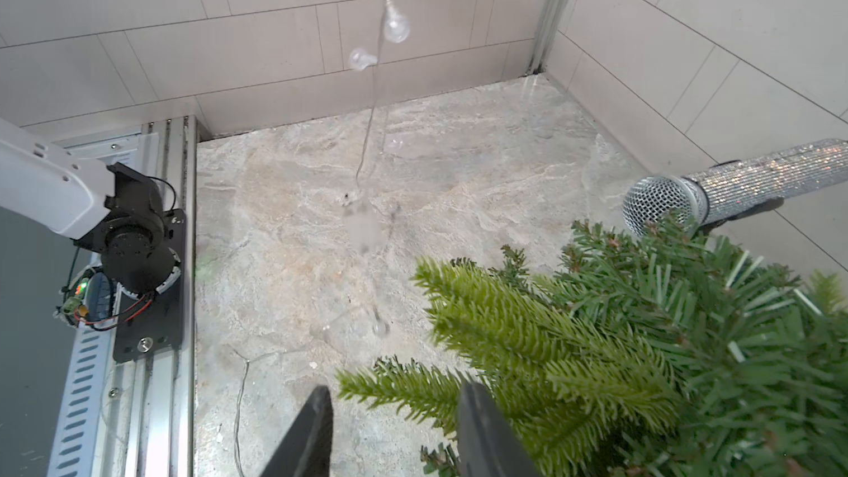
From the wrist camera, does the mic show up left or right of the gripper?
=> right
